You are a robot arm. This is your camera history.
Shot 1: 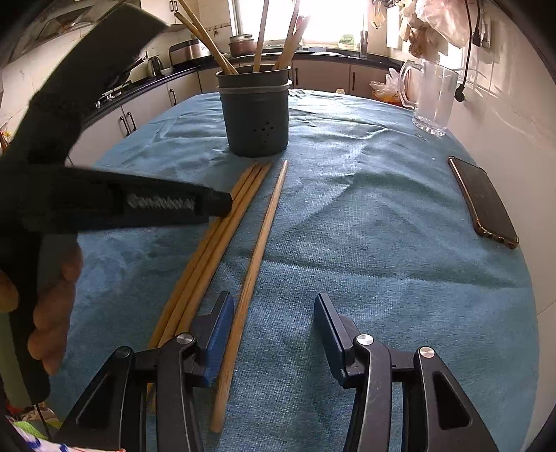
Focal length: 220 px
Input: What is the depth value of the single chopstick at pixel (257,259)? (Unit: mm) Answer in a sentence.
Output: The distance between the lens and the single chopstick at pixel (257,259) is 147 millimetres.
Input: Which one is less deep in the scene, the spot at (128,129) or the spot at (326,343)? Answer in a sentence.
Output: Of the spot at (128,129) and the spot at (326,343), the lower depth value goes to the spot at (326,343).
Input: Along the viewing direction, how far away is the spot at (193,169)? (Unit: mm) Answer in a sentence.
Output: Looking through the camera, the spot at (193,169) is about 236 millimetres away.
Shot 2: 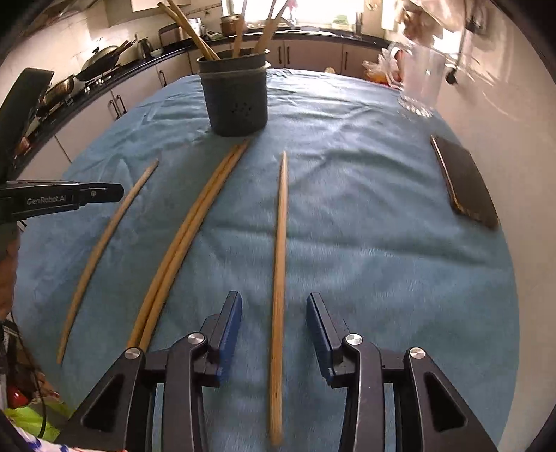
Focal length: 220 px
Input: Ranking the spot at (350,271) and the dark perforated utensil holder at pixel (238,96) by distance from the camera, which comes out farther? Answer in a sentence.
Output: In terms of distance to the camera, between the spot at (350,271) and the dark perforated utensil holder at pixel (238,96) the larger belongs to the dark perforated utensil holder at pixel (238,96).
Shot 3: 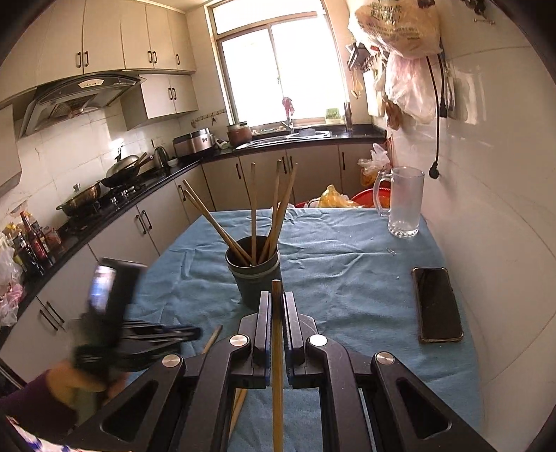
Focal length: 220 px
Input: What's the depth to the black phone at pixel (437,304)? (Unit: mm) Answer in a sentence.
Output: Seen from the camera, the black phone at pixel (437,304) lies at a depth of 266 millimetres.
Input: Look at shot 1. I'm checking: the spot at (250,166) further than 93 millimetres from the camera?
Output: yep
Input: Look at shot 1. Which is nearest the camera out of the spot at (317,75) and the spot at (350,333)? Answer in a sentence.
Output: Of the spot at (350,333) and the spot at (317,75), the one nearer the lens is the spot at (350,333).
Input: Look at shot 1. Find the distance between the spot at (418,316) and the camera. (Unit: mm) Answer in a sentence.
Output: The distance from the camera to the spot at (418,316) is 110 millimetres.
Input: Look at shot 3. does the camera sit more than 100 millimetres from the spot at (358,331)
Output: yep
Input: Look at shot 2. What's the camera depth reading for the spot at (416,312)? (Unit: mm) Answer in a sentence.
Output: The estimated depth of the spot at (416,312) from the camera is 117 millimetres.
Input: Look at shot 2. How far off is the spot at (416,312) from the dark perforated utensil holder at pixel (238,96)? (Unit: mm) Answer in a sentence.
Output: Between the dark perforated utensil holder at pixel (238,96) and the spot at (416,312), the distance is 255 millimetres.
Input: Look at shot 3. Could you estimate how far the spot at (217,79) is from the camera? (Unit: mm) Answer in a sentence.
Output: The distance from the camera to the spot at (217,79) is 1759 millimetres.
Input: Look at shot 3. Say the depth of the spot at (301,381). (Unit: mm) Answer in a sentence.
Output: The depth at the spot at (301,381) is 59 millimetres.
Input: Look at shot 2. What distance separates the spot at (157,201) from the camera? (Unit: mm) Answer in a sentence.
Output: The spot at (157,201) is at a depth of 185 millimetres.
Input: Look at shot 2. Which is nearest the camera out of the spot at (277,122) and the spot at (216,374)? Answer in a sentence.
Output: Depth-wise, of the spot at (277,122) and the spot at (216,374), the nearer is the spot at (216,374).
